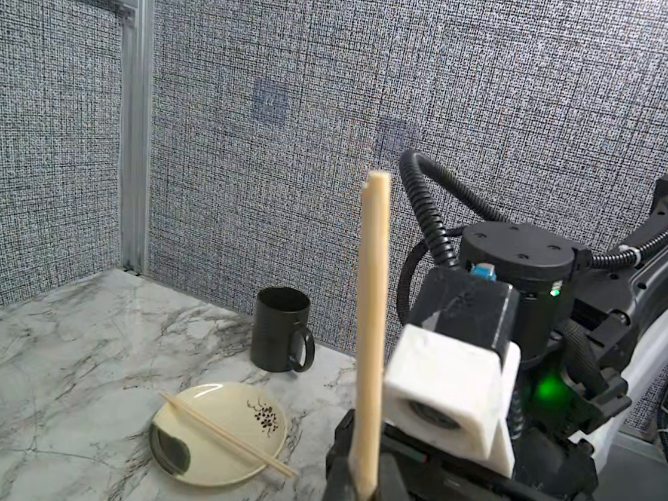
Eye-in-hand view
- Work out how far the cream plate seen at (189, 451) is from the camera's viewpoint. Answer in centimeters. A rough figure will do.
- Depth: 43 cm.
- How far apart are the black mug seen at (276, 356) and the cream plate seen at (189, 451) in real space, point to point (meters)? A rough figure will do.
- It's about 0.17 m.
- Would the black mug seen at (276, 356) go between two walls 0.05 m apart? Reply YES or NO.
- NO.
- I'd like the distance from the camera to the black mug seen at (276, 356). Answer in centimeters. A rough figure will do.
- Close to 58 cm.
